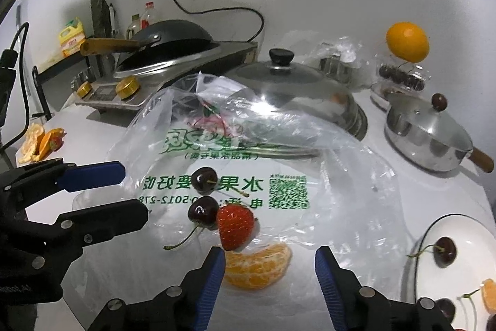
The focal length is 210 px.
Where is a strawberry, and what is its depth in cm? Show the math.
Pixel: (235, 218)
Edges: (231, 203), (240, 245)
Apparent size = √((240 − 231)² + (245 − 203)²) = 43 px
Real size ≈ 3.6 cm
Distance from the camera = focal length × real size / apparent size = 210 × 3.6 / 43 = 17.6 cm
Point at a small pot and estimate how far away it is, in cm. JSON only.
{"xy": [420, 130], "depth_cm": 22.8}
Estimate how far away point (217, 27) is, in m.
0.53
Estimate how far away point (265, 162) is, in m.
0.26
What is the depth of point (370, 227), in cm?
14.5
